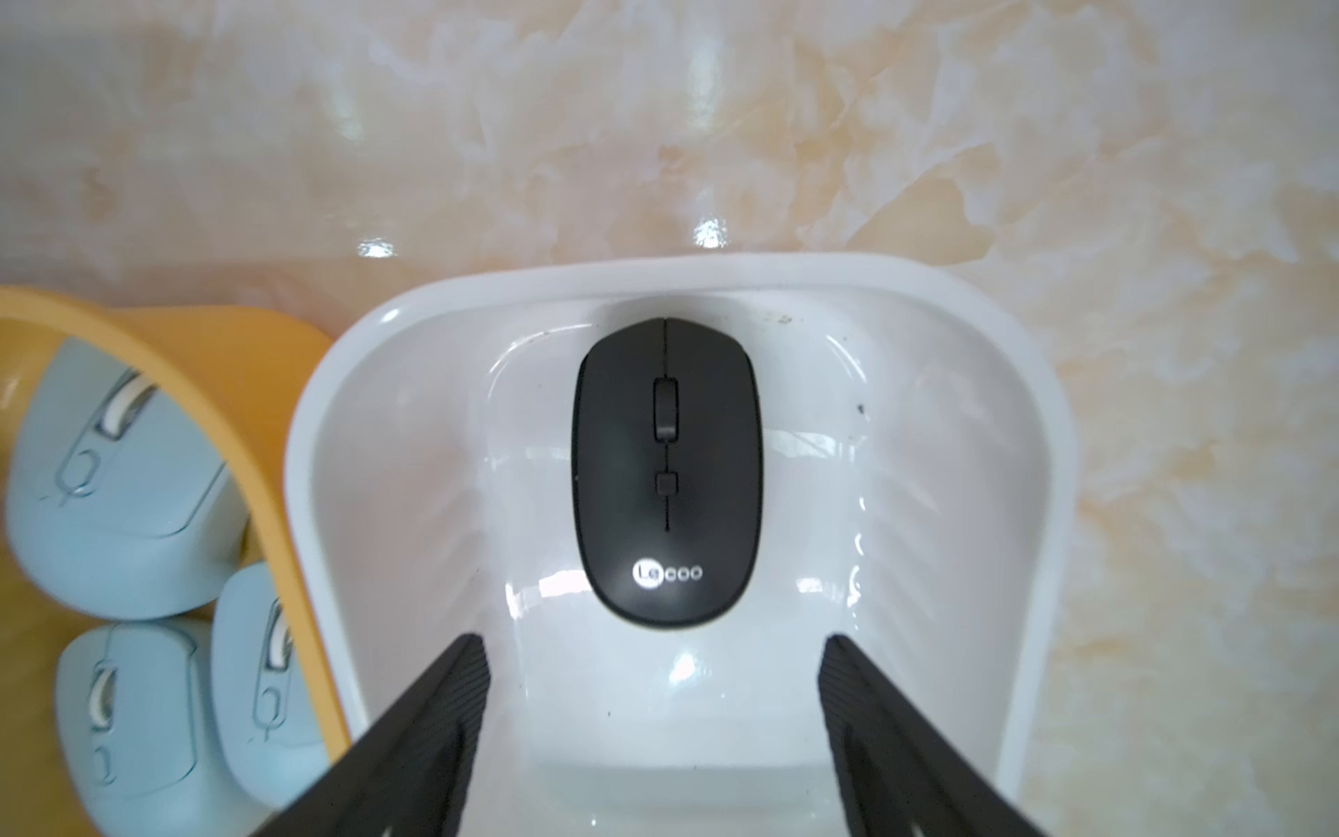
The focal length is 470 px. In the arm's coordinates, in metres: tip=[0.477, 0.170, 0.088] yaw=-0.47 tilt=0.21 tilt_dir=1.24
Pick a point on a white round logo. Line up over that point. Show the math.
White round logo: pixel (648, 573)
Going straight down, the gripper lands at: (662, 550)
Gap right in the picture ≈ -0.004 m
Gap up in the picture ≈ -0.008 m
Picture right, in the arm's axes = (cos(yaw), sin(yaw)) = (cos(-0.47), sin(-0.47)) = (0.892, -0.453)
Picture up, in the arm's axes = (-sin(yaw), cos(yaw)) = (0.453, 0.892)
Move = gap right * picture right + gap up * picture up = -0.004 * (0.892, -0.453) + (-0.008) * (0.453, 0.892) = (-0.007, -0.005) m
Target = tip + move = (0.477, 0.170) + (-0.007, -0.005) = (0.470, 0.165) m
Length of the move = sqrt((-0.007)^2 + (-0.005)^2) = 0.009 m
Lined up before the move (within 0.02 m)? 0.009 < 0.02, so yes
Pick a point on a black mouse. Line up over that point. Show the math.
Black mouse: pixel (667, 423)
Going straight down, the gripper lands at: (662, 550)
Gap right in the picture ≈ 0.000 m
Gap up in the picture ≈ 0.035 m
Picture right, in the arm's axes = (cos(yaw), sin(yaw)) = (cos(-0.47), sin(-0.47)) = (0.892, -0.453)
Picture up, in the arm's axes = (-sin(yaw), cos(yaw)) = (0.453, 0.892)
Move = gap right * picture right + gap up * picture up = 0.000 * (0.892, -0.453) + 0.035 * (0.453, 0.892) = (0.016, 0.031) m
Target = tip + move = (0.477, 0.170) + (0.016, 0.031) = (0.493, 0.201) m
Length of the move = sqrt(0.016^2 + 0.031^2) = 0.035 m
Lined up before the move (within 0.02 m)? 0.035 >= 0.02, so no
